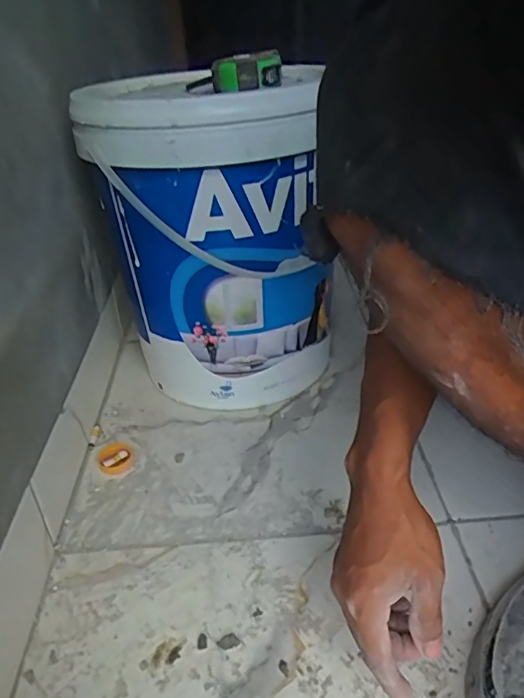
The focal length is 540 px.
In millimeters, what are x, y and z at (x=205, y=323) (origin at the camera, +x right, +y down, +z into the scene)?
(-65, -29, 624)

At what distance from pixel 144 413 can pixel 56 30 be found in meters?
0.46

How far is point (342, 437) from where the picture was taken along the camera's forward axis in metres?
0.63

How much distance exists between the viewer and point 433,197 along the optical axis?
21.0 cm

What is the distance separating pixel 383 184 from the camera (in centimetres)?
20.8

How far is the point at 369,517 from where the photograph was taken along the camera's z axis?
0.37 m

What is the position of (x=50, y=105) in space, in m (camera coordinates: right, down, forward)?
(-0.244, -0.281, 0.620)

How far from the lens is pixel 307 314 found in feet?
2.16

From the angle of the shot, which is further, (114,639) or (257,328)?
(257,328)

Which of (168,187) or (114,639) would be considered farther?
(168,187)

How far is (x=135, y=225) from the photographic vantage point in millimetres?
583

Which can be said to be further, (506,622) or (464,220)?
(506,622)

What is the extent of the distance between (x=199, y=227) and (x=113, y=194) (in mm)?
106

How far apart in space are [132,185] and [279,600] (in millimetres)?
416

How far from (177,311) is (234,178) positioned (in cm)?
17.4

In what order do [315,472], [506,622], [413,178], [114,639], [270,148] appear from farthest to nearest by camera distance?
1. [315,472]
2. [270,148]
3. [114,639]
4. [506,622]
5. [413,178]

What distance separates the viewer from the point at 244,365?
0.65 metres

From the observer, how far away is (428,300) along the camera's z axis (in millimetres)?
250

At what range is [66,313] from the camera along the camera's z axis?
0.61 meters

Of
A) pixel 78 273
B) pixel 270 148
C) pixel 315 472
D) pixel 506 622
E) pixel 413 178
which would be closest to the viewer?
pixel 413 178

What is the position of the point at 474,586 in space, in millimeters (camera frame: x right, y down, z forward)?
(184, 206, 466)

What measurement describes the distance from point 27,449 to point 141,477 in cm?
15.8
